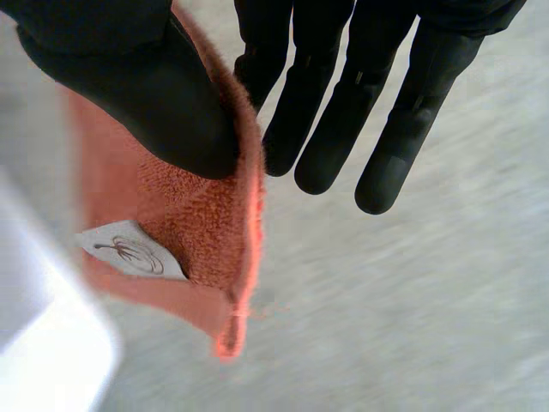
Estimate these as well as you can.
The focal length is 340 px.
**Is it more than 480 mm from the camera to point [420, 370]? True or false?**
True

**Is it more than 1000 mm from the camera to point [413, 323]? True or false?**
False

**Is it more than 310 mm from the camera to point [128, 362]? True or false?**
True

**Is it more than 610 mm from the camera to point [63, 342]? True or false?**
False

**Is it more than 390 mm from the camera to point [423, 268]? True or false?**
True

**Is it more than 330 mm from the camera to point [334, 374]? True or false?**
True

